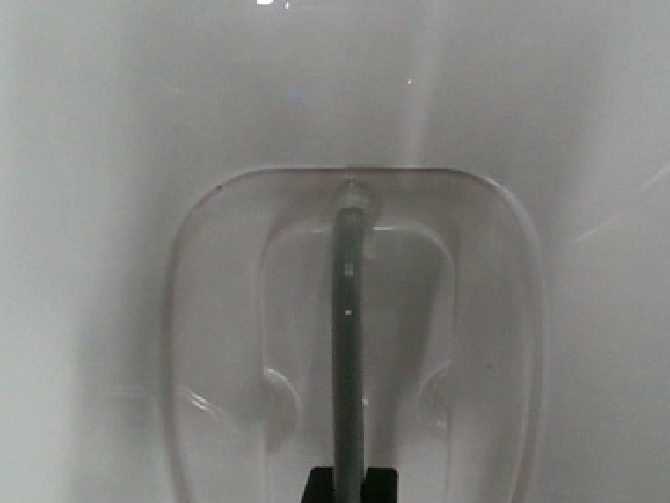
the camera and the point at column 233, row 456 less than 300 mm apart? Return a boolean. True
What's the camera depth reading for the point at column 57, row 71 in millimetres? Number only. 155
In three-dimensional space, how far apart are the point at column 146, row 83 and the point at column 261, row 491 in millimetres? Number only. 108
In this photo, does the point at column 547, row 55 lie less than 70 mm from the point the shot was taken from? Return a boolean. False
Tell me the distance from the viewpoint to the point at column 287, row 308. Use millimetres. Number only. 175
